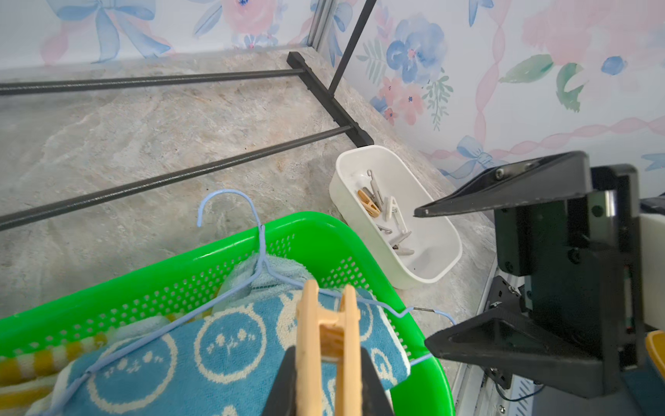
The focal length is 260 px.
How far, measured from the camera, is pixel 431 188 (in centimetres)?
62.0

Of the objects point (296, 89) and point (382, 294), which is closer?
point (382, 294)

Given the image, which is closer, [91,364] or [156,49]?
[91,364]

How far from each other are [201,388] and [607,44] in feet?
2.443

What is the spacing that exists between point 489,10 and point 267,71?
0.478 metres

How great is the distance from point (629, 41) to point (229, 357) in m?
0.730

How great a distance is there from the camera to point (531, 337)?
14.9cm

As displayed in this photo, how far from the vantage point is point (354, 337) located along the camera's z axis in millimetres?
83

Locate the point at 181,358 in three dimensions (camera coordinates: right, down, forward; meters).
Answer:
(-0.104, 0.097, 0.179)

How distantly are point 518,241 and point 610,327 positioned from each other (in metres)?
0.058

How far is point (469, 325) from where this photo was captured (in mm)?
164

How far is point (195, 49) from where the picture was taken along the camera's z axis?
548mm

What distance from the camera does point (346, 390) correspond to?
0.068 metres

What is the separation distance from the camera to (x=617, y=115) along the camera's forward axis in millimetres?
480

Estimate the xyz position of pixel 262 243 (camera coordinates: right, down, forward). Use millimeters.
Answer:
(-69, 32, 254)

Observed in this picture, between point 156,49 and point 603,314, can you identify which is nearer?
point 603,314

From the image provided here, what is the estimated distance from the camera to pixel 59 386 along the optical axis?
161mm

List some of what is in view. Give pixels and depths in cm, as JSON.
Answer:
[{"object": "yellow-striped towel", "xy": [30, 369], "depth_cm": 17.3}, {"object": "tan clothespin", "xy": [327, 336], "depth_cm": 8.7}, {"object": "pale teal towel", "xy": [265, 278], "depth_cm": 25.2}]
